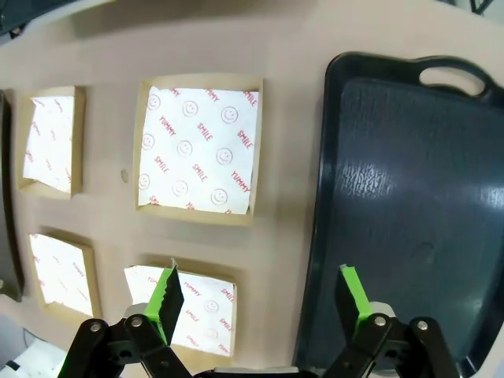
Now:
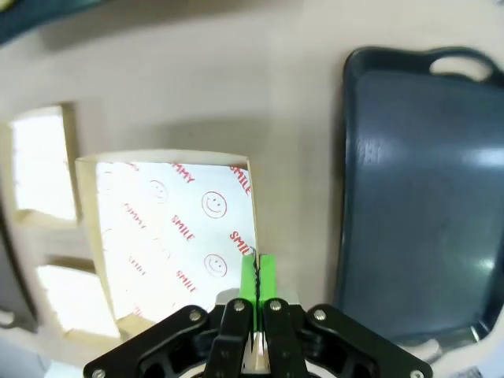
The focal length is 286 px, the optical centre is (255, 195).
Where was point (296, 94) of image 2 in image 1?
[282, 95]
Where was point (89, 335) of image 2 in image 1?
[66, 310]
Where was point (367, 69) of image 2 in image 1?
[353, 75]
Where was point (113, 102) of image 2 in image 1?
[121, 89]
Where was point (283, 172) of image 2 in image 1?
[262, 169]
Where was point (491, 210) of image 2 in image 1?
[484, 235]
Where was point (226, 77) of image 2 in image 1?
[220, 75]
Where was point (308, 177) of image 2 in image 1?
[287, 176]
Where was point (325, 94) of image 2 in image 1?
[310, 96]
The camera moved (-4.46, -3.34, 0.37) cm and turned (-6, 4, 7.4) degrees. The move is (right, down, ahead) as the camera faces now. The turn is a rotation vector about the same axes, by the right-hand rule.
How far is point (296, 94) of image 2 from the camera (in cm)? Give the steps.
In image 1: (282, 95)
Lens distortion: small
Corrected for the turn = (282, 95) rotated by (6, -4, -7.4) degrees = (247, 59)
Disparity in x = 247 - 296 = -49 px
Pixels from centre = 247 - 255 = -8 px
Depth = (focal length * move right - pixels from centre * move ahead) / disparity = (286 * (-4.46) - (-8) * 0.37) / (-49) = (-1275.56 - (-2.96)) / (-49) = -1272.6 / (-49) = 26.0 cm
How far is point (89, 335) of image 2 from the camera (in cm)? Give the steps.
In image 1: (66, 310)
Lens distortion: too large to triangulate
Estimated depth ≈ 36.3 cm
